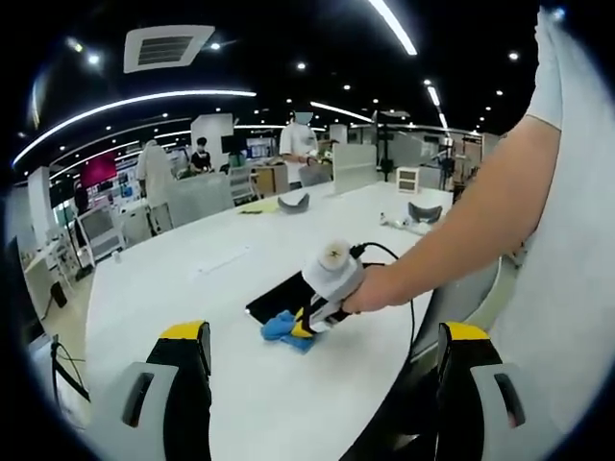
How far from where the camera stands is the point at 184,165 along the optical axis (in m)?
4.843

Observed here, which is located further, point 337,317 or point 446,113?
point 446,113

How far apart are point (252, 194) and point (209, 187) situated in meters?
2.240

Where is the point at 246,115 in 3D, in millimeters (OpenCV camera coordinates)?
(-2290, -3740, 5282)

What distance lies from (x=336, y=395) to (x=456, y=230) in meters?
0.285

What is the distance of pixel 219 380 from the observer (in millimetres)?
251

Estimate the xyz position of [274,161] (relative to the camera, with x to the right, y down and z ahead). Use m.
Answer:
(-1.218, -1.973, 5.128)

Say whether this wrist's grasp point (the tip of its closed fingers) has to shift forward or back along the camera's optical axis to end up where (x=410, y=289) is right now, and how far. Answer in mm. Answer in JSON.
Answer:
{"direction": "forward", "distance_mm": 111}

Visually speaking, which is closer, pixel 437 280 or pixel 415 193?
pixel 437 280

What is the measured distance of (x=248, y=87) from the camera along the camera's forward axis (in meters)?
3.777

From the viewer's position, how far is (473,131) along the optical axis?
4.465 meters

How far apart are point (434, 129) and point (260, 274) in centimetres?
647.3

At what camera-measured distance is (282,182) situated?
16.178 feet

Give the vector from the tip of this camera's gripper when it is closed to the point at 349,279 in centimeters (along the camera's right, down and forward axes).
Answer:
(4.1, 0.6, 13.7)

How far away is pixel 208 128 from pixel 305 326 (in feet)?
21.494

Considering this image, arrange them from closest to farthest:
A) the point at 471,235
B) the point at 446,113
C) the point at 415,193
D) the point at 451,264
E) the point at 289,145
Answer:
the point at 471,235, the point at 451,264, the point at 415,193, the point at 289,145, the point at 446,113

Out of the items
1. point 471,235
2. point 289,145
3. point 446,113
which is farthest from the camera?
point 446,113

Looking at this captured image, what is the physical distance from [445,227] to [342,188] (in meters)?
1.315

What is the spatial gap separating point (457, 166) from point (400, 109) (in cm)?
243.1

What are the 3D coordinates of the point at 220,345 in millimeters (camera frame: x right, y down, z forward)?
(-195, 216, 325)

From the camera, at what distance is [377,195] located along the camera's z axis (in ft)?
4.723

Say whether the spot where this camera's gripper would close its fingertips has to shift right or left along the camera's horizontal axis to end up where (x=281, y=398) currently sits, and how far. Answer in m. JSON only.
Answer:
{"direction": "left", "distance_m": 0.057}

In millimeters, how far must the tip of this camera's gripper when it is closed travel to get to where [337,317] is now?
181

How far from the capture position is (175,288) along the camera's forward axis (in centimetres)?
47.6

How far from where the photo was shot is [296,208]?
1079mm

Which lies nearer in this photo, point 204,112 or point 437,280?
point 437,280

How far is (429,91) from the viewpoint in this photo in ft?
11.070
